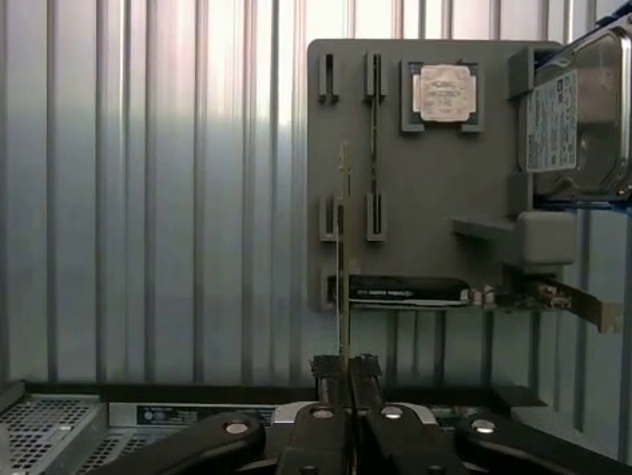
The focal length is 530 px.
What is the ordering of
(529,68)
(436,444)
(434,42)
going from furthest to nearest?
1. (434,42)
2. (529,68)
3. (436,444)

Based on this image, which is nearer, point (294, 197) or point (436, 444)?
point (436, 444)

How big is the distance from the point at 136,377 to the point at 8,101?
24.7cm

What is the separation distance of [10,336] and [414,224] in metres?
0.341

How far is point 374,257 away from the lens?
420mm

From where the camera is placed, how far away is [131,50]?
41.7 centimetres

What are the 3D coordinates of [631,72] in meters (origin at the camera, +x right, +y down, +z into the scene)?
(0.168, -0.088, 0.274)

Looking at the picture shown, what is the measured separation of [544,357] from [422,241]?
0.145 metres

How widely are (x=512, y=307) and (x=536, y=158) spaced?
4.37 inches

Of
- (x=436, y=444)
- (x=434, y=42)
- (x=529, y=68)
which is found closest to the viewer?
(x=436, y=444)

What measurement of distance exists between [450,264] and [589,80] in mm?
172

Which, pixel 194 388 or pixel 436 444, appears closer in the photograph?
pixel 436 444

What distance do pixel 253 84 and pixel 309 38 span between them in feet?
0.194

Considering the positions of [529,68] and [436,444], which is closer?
[436,444]

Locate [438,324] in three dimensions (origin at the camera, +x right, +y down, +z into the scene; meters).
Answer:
(0.101, 0.071, 0.437)

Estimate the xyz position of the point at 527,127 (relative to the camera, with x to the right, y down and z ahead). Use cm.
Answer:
(16.1, -8.3, 39.6)

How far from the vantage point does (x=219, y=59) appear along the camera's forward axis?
1.375ft

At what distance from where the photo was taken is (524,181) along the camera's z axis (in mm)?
391

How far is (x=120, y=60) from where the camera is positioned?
1.370ft

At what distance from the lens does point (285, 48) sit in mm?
420

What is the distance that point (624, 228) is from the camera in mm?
437

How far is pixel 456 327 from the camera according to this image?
437mm

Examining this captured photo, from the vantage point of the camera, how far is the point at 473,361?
439 mm
